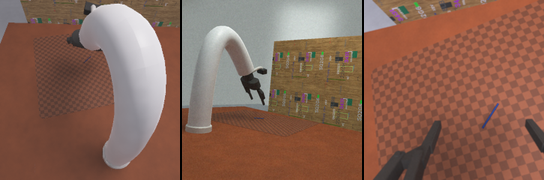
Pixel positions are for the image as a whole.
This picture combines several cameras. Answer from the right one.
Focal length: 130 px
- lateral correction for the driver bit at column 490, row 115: right
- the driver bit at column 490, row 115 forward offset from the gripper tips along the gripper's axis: 7.2cm
